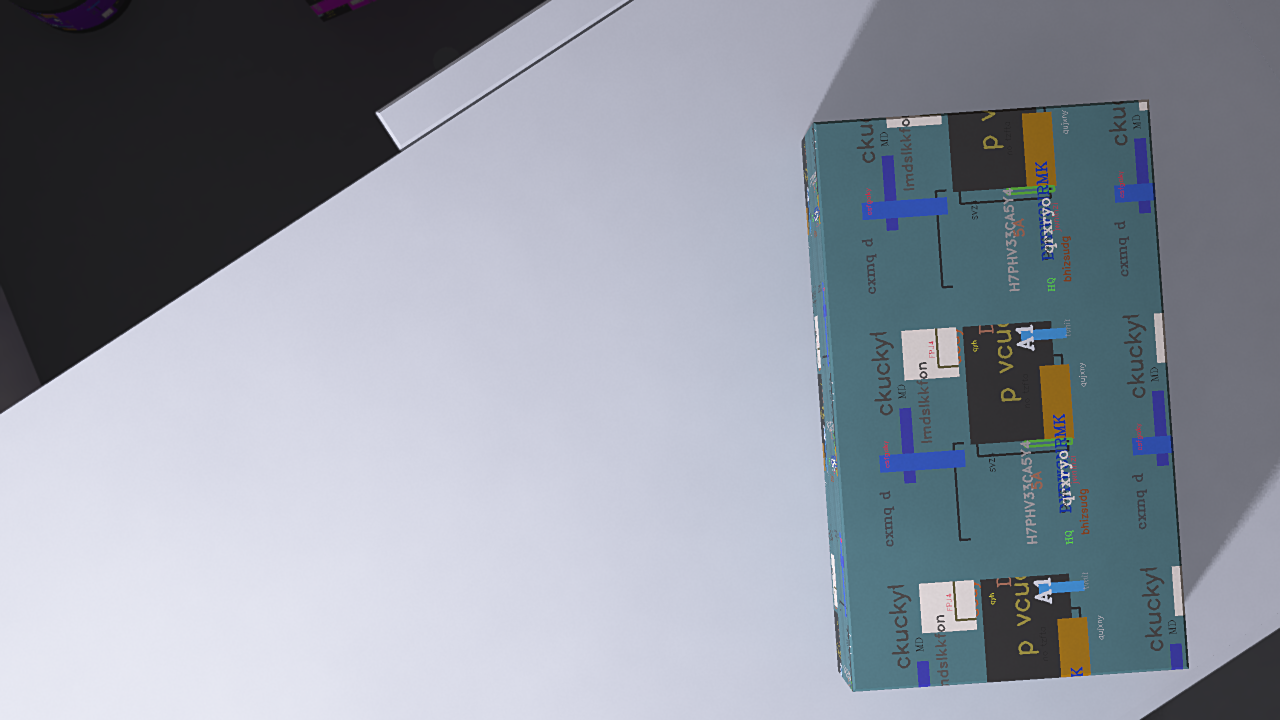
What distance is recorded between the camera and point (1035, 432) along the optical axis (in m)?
0.84

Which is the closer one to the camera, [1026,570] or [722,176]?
[1026,570]

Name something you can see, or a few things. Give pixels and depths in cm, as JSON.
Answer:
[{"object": "box", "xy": [994, 396], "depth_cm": 83.7}]

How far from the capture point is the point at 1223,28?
0.90m

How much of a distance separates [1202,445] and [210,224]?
732 mm

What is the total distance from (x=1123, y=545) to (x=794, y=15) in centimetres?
19.6

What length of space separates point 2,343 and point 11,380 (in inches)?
0.96

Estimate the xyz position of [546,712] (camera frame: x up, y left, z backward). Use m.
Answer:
(-0.109, 0.029, -0.900)

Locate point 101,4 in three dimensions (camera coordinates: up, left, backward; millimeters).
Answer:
(179, 271, -1459)

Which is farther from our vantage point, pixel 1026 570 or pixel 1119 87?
pixel 1119 87

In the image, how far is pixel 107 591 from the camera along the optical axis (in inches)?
35.46

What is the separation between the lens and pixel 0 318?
1.47 meters

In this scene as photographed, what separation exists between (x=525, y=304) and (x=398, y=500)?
0.238ft

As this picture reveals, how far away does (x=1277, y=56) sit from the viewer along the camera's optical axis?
2.960 feet

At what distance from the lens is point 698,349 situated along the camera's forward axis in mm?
902

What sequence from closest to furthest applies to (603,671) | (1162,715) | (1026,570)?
(1026,570)
(603,671)
(1162,715)

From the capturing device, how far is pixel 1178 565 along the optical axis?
0.84 metres

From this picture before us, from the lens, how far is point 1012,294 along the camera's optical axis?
2.748 feet
